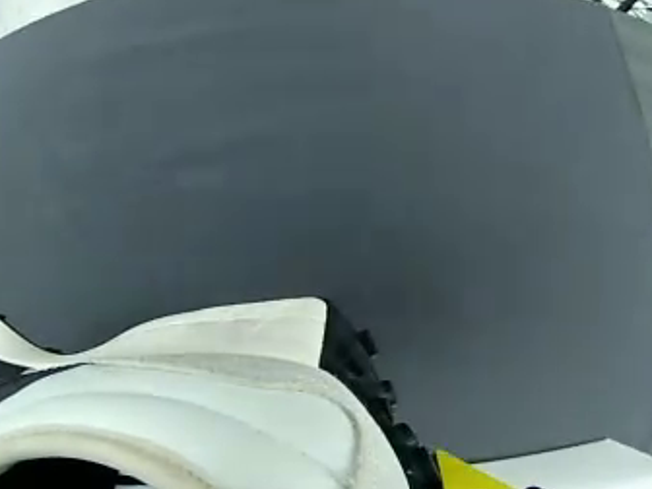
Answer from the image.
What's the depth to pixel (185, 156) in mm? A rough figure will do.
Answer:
448 mm.
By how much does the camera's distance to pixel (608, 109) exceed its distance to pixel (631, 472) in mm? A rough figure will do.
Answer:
187 mm.
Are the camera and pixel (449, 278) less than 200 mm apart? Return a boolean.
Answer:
False
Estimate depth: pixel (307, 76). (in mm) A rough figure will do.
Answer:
461 mm.
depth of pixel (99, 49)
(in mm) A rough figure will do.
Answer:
486 mm.
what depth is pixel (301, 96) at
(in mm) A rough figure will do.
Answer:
457 mm.
